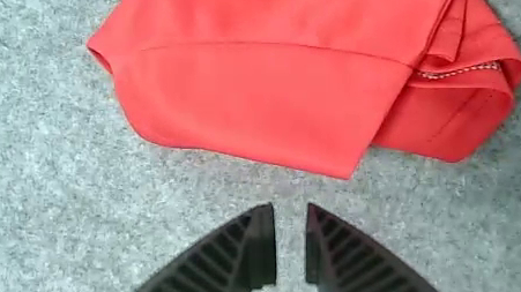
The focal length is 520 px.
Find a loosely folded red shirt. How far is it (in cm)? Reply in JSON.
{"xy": [285, 2], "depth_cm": 22.7}
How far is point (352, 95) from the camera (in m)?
0.21
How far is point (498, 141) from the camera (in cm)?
22.9
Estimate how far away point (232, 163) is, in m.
0.25
